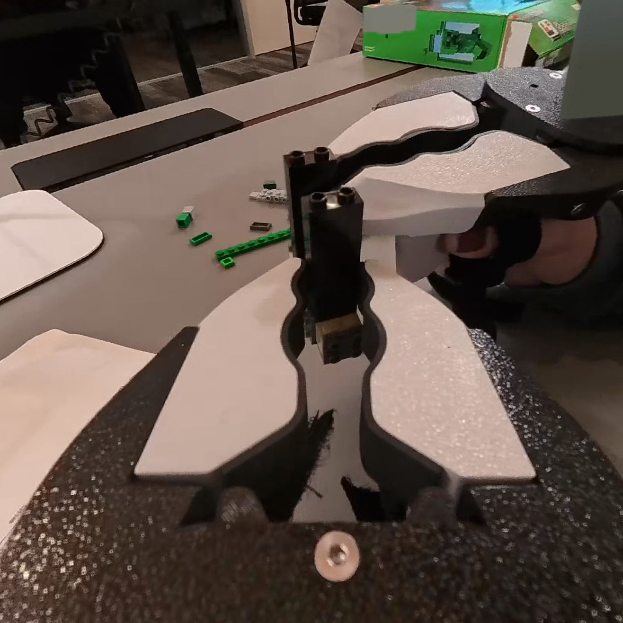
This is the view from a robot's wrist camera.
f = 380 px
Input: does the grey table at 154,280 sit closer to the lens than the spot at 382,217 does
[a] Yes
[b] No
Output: [b] No
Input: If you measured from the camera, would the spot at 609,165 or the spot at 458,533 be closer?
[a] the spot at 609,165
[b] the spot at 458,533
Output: [b] the spot at 458,533
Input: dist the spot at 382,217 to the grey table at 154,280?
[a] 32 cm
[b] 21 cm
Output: [b] 21 cm
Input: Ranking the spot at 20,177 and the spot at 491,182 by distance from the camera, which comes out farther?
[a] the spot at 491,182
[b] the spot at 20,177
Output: [b] the spot at 20,177
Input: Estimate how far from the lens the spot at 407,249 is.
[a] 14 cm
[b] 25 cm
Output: [a] 14 cm
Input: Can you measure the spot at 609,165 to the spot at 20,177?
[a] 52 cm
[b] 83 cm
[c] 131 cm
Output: [a] 52 cm
